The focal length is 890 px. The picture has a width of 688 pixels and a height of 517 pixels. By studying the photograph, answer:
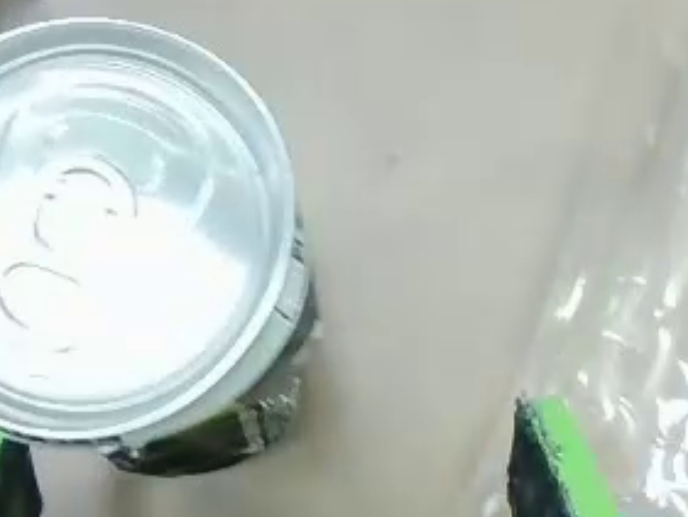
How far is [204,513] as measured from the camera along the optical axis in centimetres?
21.9

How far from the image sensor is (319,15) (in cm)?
24.9

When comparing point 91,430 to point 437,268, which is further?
point 437,268

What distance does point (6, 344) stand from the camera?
0.330ft

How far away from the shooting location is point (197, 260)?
103mm

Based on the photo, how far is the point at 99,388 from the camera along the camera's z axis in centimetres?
10.0

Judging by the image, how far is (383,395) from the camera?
0.228m

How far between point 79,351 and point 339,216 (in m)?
0.141

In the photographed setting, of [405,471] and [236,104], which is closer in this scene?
[236,104]

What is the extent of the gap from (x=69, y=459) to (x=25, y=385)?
0.424 feet

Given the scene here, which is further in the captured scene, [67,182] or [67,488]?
[67,488]

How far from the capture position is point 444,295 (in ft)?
0.769

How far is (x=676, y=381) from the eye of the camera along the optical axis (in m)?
0.233

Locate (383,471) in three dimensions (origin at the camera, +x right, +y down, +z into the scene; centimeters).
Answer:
(1.1, 5.5, 22.4)

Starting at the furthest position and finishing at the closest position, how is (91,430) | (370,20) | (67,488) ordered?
1. (370,20)
2. (67,488)
3. (91,430)

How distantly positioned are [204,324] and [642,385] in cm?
16.5

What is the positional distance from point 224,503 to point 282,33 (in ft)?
0.427

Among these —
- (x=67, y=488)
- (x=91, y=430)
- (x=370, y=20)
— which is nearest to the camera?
(x=91, y=430)

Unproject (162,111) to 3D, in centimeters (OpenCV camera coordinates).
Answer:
(-2.2, -1.8, 10.7)

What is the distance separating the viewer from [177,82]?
0.353 ft

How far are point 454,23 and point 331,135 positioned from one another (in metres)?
0.051

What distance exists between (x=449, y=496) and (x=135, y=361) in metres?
0.142

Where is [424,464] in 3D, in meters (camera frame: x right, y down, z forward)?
(0.021, 0.053, 0.225)
